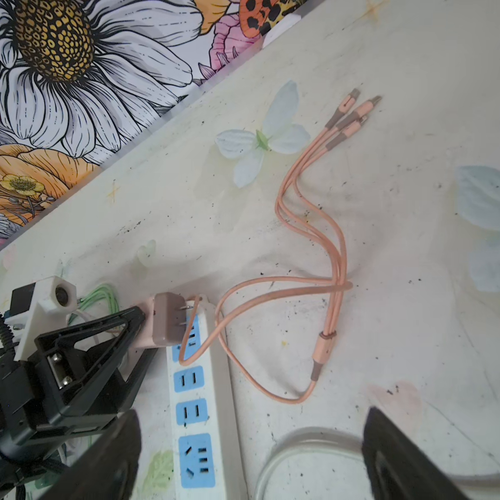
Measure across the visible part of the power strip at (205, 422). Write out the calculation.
Real span ~ 5.4 cm
Edge pixels: (172, 425), (235, 420)
Apparent span = sqrt((235 - 172)**2 + (425 - 420)**2) = 63 px
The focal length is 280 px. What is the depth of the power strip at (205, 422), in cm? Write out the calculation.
Distance from the camera = focal length * real span / apparent span = 280 * 5.4 / 63 = 24.0 cm
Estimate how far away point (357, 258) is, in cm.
22.0
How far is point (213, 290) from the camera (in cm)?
28.6
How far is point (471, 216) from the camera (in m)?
0.19
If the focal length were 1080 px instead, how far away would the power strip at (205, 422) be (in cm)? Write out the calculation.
Distance from the camera = focal length * real span / apparent span = 1080 * 5.4 / 63 = 92.6 cm
